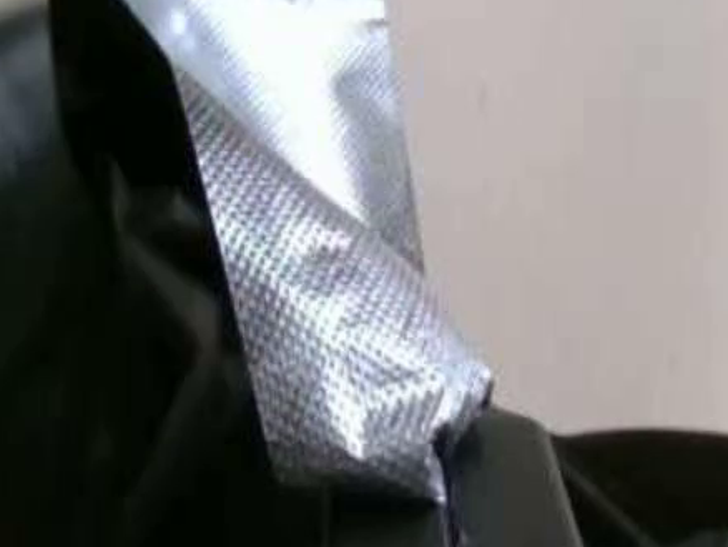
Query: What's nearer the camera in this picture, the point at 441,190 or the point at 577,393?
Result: the point at 441,190
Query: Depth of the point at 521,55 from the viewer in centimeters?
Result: 49.7cm
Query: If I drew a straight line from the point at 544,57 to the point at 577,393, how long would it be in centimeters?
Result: 16.9cm
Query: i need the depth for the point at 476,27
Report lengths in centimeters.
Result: 47.9cm
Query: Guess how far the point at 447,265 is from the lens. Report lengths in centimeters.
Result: 48.7cm
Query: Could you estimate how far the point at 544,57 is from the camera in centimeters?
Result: 50.6cm
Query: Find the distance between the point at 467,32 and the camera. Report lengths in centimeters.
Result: 47.6cm
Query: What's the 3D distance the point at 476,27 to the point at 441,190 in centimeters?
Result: 7.2cm
